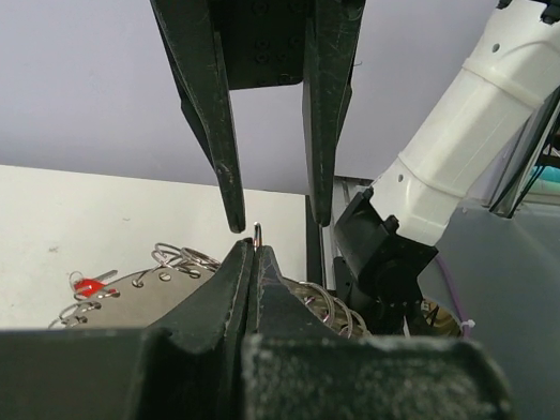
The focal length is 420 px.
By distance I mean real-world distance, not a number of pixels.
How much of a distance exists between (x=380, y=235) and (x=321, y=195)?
21.3cm

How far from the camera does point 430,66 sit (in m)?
0.597

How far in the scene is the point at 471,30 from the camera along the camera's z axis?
1.854 ft

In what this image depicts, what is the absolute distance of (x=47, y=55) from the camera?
0.607 m

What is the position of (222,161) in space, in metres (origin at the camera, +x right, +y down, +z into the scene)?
(-0.021, -0.018, 0.152)

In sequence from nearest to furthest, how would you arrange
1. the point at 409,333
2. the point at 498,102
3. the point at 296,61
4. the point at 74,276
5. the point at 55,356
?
the point at 55,356 → the point at 296,61 → the point at 498,102 → the point at 409,333 → the point at 74,276

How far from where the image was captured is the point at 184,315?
0.276 ft

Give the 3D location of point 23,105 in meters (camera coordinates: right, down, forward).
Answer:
(-0.411, -0.167, 0.654)

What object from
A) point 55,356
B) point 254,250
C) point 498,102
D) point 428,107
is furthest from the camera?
point 428,107

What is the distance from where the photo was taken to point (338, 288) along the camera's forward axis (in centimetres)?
49.1

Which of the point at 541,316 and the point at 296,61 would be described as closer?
the point at 296,61

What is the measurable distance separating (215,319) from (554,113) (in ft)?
2.133

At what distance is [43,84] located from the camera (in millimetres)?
632

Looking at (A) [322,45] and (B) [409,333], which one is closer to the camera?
(A) [322,45]

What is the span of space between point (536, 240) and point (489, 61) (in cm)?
42.5

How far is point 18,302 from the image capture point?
0.441 m

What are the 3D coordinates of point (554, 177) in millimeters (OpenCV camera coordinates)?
(509, -61, 787)

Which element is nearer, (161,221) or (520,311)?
(520,311)

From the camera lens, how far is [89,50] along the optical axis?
603 millimetres

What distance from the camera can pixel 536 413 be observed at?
0.402 metres

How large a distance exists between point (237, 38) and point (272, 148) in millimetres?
519

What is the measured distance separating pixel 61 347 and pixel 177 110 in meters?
0.656

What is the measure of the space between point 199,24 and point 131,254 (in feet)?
1.399
